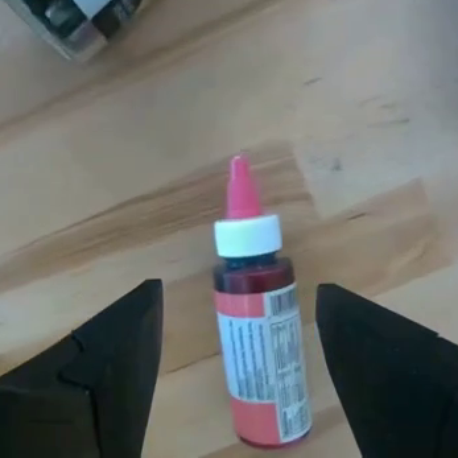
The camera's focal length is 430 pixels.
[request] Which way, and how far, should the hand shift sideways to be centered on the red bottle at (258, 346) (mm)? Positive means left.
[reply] -12
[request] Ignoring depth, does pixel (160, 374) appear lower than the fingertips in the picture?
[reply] yes
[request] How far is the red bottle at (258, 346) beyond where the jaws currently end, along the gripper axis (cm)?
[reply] 4.9
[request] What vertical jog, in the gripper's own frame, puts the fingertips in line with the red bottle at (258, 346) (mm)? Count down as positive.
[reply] 50
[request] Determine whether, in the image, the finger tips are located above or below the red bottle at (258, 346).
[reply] above
